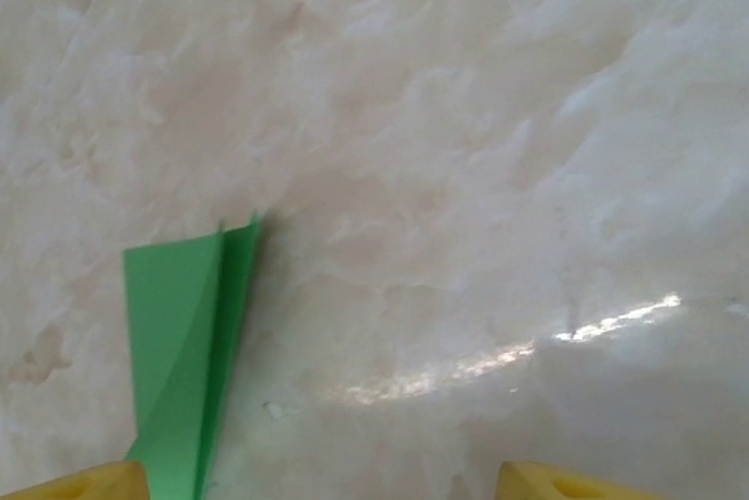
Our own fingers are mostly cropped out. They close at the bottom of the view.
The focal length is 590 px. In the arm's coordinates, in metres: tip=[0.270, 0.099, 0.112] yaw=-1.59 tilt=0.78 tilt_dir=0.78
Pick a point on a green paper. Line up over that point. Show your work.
Green paper: pixel (186, 287)
Where the gripper would land: (520, 401)
Error right in the picture ≈ -0.141 m
Error up in the picture ≈ 0.037 m
Picture right, in the arm's axes = (cos(yaw), sin(yaw)) = (cos(-1.59), sin(-1.59)) = (-0.019, -1.000)
Picture up, in the arm's axes = (-sin(yaw), cos(yaw)) = (1.000, -0.019)
Move = error right · picture right + error up · picture up = -0.141 · (-0.019, -1.000) + 0.037 · (1.000, -0.019) = (0.040, 0.140) m
New position = tip + move = (0.270, 0.099) + (0.040, 0.140) = (0.310, 0.239) m
Length of the move = √(0.040² + 0.140²) = 0.146 m
Lined up to begin with (within 0.02 m)? 0.146 ≥ 0.02, so no
